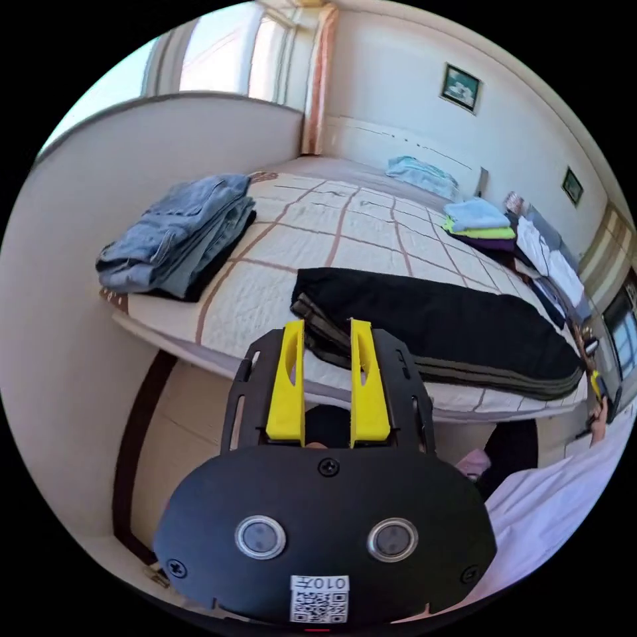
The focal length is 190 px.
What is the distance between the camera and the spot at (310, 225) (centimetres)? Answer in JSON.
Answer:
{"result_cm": 58}
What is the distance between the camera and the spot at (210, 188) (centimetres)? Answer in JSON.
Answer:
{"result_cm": 37}
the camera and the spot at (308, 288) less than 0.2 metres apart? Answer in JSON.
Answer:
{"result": false}
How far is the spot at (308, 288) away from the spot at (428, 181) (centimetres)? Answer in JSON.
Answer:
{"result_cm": 227}
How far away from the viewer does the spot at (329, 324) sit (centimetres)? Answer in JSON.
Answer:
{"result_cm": 32}
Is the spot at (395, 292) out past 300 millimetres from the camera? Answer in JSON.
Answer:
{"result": true}
